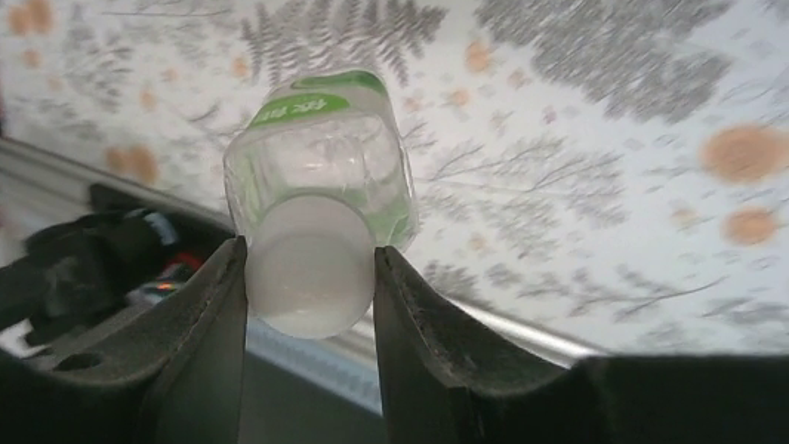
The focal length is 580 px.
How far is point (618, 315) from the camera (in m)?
0.345
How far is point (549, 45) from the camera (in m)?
0.317
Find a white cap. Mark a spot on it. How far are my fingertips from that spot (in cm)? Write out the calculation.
Where the fingertips would meet: pixel (312, 254), depth: about 14.9 cm
White cap: pixel (308, 271), depth: about 13.7 cm
Forward = object depth - fingertip depth = 13.7 - 14.9 = -1.2 cm
Right of the fingertips: about -0.1 cm
Down from the fingertips: about 0.2 cm
Total distance = sqrt(forward^2 + right^2 + down^2) = sqrt((-1.2)^2 + (-0.1)^2 + 0.2^2) = 1.2 cm
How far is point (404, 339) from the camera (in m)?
0.094
